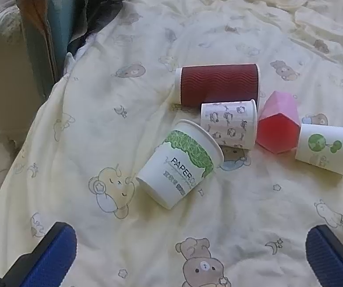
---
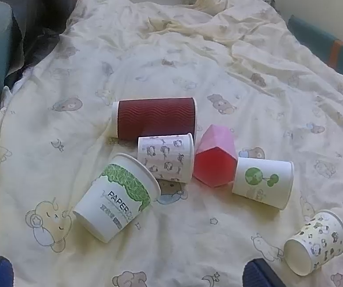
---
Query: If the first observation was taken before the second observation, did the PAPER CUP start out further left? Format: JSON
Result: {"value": "no"}
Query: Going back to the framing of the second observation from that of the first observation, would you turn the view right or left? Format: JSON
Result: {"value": "right"}
